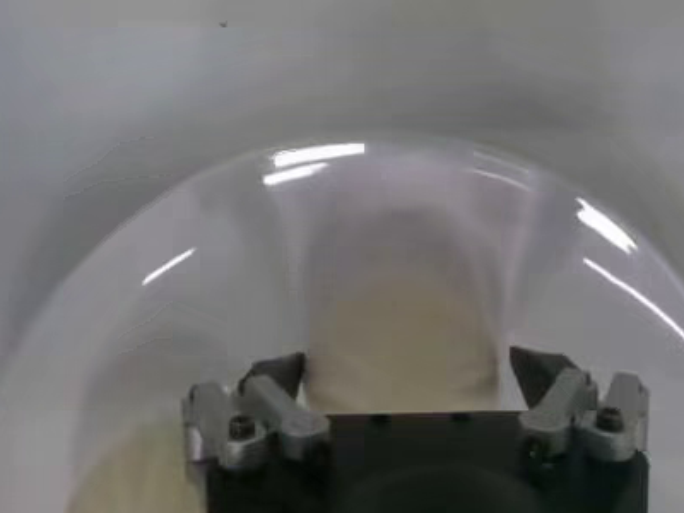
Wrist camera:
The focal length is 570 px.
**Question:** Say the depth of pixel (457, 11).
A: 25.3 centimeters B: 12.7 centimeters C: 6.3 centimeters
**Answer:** A

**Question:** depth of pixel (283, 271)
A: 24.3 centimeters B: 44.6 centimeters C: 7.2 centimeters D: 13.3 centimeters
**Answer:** A

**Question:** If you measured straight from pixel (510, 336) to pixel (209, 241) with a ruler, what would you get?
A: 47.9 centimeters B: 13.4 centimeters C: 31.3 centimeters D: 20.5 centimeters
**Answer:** B

